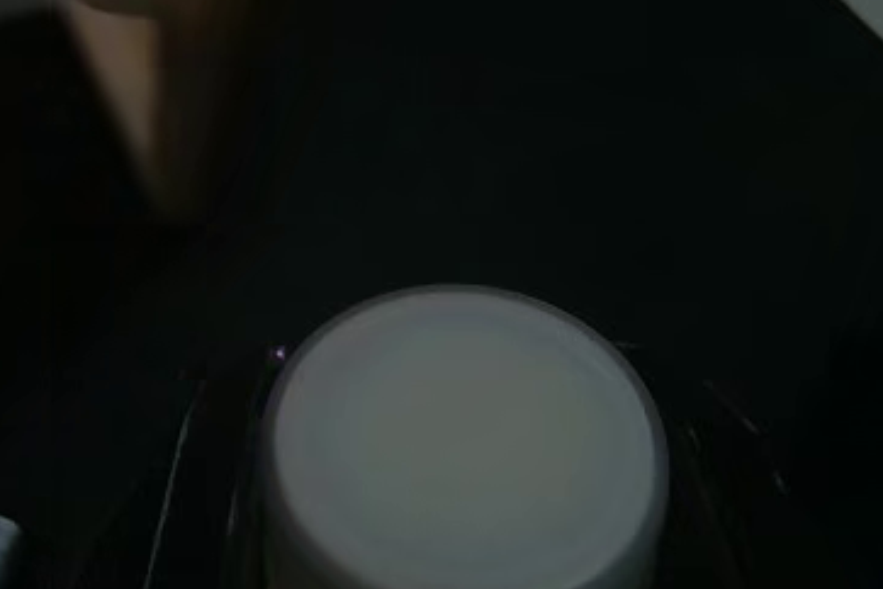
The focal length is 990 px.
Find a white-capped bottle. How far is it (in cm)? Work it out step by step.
Location: (468, 490)
Endpoints: (266, 514), (665, 514)
Apparent size = 665 - 266 = 399 px
Actual size ≈ 3.1 cm
Depth = focal length × actual size / apparent size = 990 × 3.1 / 399 = 7.7 cm
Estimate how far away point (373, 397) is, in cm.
8.3
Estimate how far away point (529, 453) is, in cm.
7.9
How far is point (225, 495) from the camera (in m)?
0.079
